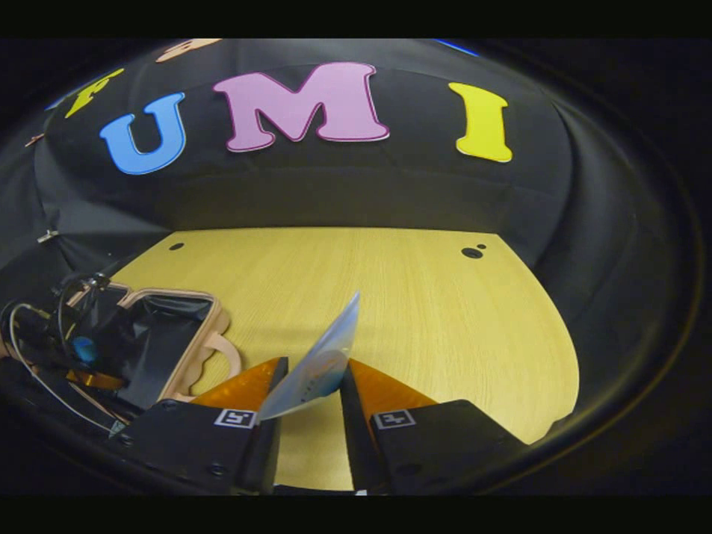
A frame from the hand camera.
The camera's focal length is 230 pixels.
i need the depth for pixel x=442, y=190 532 mm
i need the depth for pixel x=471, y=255 531 mm
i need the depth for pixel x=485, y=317 351 mm
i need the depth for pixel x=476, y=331 323 mm
